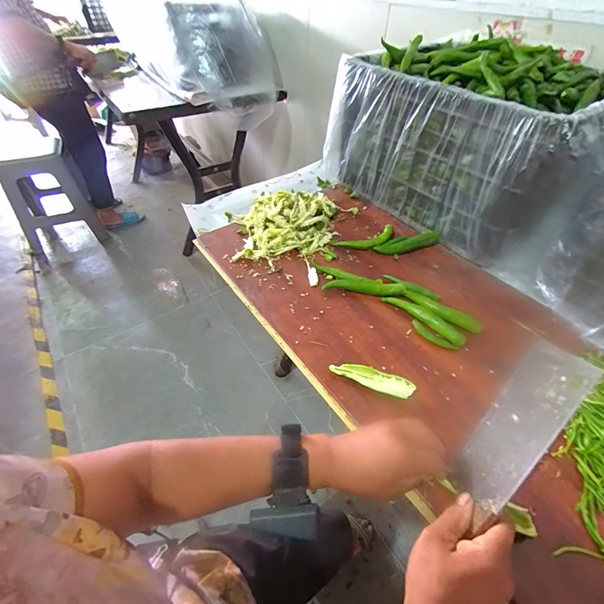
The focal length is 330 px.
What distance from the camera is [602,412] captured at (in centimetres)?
40.1

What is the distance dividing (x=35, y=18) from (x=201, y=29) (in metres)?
0.623

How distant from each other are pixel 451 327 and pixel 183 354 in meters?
1.148

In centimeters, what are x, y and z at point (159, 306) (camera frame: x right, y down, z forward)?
(-63.0, 2.0, 145.2)

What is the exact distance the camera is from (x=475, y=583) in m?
0.257

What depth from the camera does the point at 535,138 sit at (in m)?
0.452

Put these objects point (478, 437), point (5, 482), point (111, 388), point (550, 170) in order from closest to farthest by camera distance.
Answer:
point (5, 482) < point (478, 437) < point (550, 170) < point (111, 388)

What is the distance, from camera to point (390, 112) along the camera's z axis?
2.026 ft

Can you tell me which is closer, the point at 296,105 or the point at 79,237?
the point at 296,105

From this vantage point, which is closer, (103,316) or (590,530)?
(590,530)

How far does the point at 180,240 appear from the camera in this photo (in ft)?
5.771

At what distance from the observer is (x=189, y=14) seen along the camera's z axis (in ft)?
3.507

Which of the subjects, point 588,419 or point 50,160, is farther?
point 50,160

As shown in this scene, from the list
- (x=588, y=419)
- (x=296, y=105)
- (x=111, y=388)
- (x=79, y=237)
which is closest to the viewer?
(x=588, y=419)

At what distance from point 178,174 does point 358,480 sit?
2250 millimetres

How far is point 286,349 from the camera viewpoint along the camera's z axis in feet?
1.630

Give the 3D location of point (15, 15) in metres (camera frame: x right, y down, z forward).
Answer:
(-1.033, -1.029, 1.185)

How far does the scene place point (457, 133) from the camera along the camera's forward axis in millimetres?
542

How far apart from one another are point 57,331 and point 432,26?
167.9 cm

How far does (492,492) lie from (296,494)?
18.7 centimetres

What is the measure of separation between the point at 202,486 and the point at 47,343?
1.374m

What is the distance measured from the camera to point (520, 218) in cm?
53.1

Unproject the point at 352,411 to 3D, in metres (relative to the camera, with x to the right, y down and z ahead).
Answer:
(0.065, 0.143, 0.428)
